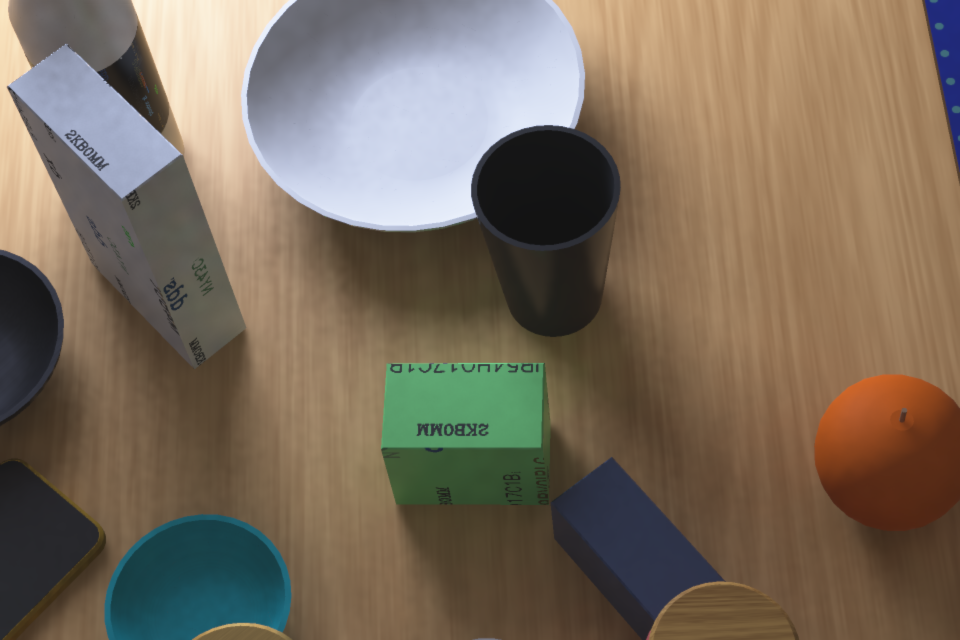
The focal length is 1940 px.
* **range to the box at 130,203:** 88.1 cm
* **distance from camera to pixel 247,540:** 95.0 cm
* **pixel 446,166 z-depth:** 106.3 cm
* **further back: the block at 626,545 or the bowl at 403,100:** the bowl
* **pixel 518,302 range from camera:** 98.4 cm
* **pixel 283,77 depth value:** 107.9 cm
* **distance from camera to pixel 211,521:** 95.1 cm
